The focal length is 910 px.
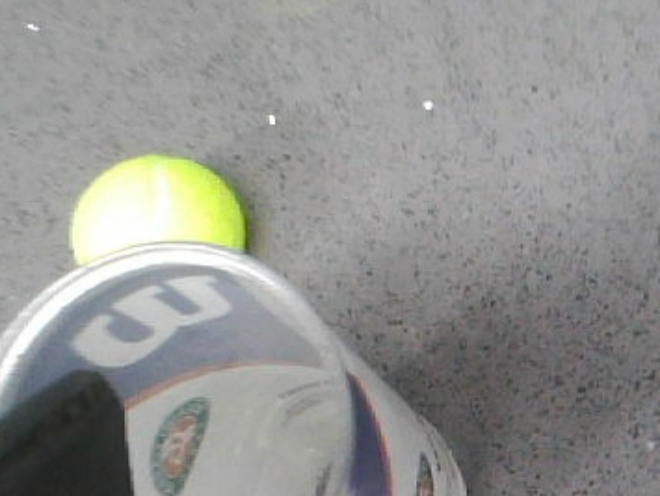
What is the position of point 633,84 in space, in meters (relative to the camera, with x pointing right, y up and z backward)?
(0.134, 0.072, -0.391)

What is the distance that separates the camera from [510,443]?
358 mm

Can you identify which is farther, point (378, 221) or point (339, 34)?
point (339, 34)

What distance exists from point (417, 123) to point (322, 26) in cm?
7.4

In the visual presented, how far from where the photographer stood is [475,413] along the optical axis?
14.39 inches

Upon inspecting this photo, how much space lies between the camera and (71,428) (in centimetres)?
9.5

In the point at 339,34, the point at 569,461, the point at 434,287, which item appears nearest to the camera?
the point at 569,461

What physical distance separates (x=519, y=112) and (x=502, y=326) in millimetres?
99

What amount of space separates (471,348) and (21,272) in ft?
0.705

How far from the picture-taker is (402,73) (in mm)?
425

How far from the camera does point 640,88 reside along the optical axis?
39.0 centimetres

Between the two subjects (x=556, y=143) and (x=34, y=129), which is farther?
(x=34, y=129)

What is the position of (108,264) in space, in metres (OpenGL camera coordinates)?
(-0.037, -0.003, -0.159)

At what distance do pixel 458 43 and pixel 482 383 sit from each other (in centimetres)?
16.0

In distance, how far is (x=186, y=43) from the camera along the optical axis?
18.19 inches

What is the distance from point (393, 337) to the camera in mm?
385

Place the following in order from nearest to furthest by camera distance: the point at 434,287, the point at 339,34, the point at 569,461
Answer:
the point at 569,461 → the point at 434,287 → the point at 339,34

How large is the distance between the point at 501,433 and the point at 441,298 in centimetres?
6.2

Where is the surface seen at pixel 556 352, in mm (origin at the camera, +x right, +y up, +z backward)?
(92, -42, -364)

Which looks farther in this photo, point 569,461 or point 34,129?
point 34,129

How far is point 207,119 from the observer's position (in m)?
0.445

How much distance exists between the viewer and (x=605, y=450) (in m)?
0.347

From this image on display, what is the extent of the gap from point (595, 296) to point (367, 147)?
12.4 cm
